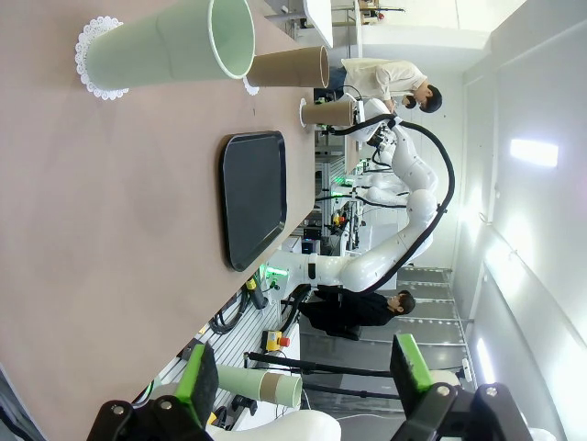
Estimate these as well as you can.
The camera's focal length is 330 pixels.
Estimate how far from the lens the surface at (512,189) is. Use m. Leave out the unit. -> 2.852
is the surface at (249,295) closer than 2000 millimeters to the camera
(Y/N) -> Y
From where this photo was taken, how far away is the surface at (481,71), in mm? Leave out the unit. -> 3484
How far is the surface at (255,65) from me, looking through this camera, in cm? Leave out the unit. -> 61.5
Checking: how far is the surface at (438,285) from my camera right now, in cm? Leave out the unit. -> 523.6
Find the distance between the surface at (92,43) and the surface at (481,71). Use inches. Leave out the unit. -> 178.7
